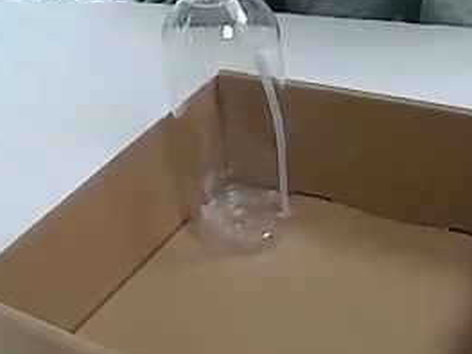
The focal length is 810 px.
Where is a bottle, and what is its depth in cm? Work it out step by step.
Pixel: (221, 29)
Edges: (167, 60), (281, 38)
Apparent span = √((281 - 167)² + (60 - 38)²) = 116 px
Real span ≈ 4.2 cm
Depth = focal length · real span / apparent span = 810 · 4.2 / 116 = 29.3 cm
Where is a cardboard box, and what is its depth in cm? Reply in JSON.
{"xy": [392, 326], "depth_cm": 28.8}
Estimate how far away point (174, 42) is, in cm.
28.5
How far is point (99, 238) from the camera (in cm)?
30.6
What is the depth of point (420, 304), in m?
0.294
